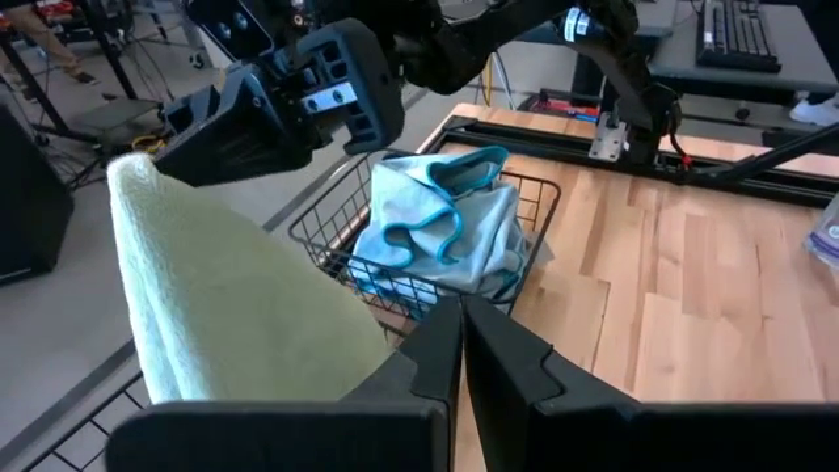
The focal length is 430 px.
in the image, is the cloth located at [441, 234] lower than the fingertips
no
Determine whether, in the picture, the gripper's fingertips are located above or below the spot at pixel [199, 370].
above
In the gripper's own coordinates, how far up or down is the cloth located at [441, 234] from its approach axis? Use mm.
down 104 millimeters
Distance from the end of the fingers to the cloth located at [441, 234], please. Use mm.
377 millimeters
